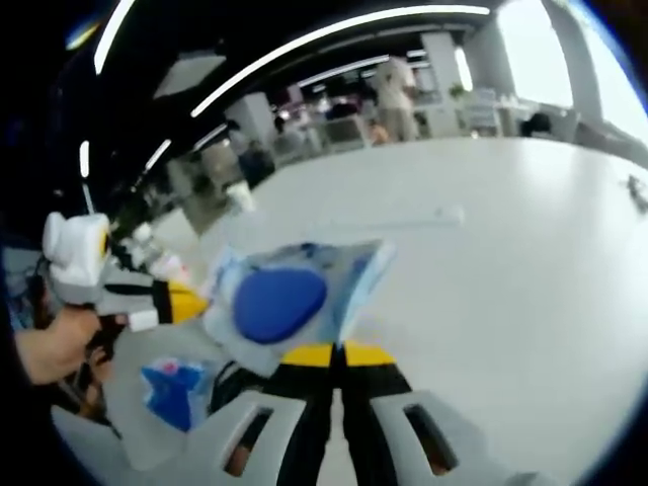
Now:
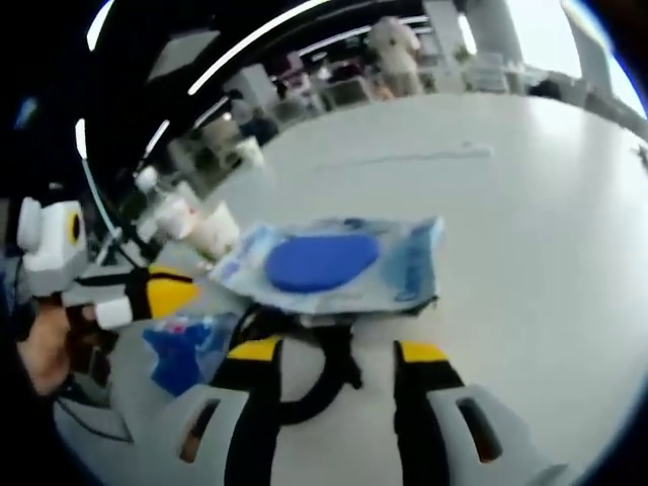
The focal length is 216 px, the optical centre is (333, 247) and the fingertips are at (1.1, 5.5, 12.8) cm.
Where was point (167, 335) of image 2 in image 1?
[161, 372]
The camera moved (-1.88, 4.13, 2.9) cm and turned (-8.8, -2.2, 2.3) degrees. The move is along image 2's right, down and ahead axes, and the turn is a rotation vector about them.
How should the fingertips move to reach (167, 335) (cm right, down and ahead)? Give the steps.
Match in image 1: (161, 372)
Lens distortion: too large to triangulate
Estimated depth ~ 16.8 cm
Right of the camera ~ -18.1 cm
Down from the camera ~ 9.6 cm
From the fingertips = (right, down, depth) - fingertips = (-18.1, 9.6, 16.8) - (1.1, 5.5, 12.8) = (-19.2, 4.1, 4.0) cm
Between the fingers? no
